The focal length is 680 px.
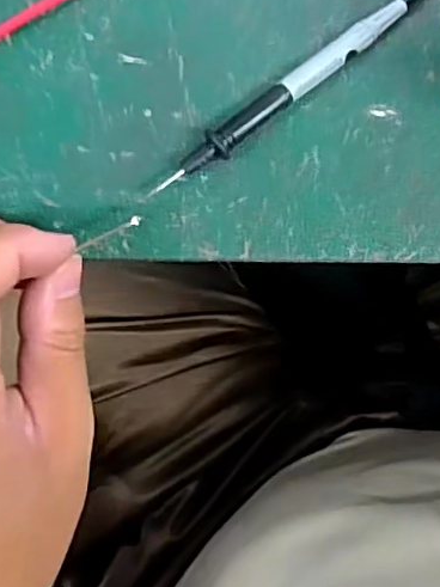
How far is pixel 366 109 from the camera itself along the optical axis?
244 mm

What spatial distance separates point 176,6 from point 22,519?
176mm

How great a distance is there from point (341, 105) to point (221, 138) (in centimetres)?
4.8

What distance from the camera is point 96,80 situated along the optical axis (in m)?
0.240

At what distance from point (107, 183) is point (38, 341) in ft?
0.196

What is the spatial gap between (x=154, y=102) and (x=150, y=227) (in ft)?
0.151

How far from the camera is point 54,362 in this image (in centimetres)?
22.6

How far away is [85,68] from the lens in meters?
0.239

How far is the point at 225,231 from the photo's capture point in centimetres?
24.6

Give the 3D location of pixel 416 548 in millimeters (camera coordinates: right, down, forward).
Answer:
(89, 111, 326)

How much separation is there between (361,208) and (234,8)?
0.290ft

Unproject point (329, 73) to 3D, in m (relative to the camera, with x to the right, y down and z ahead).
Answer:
(0.040, -0.080, 0.235)

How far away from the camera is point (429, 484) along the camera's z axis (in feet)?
1.168

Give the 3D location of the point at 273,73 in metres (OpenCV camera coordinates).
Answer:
(0.020, -0.082, 0.242)

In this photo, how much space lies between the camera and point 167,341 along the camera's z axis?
467 millimetres

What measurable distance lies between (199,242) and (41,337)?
0.205ft

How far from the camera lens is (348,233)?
0.248m

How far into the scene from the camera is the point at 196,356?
473mm
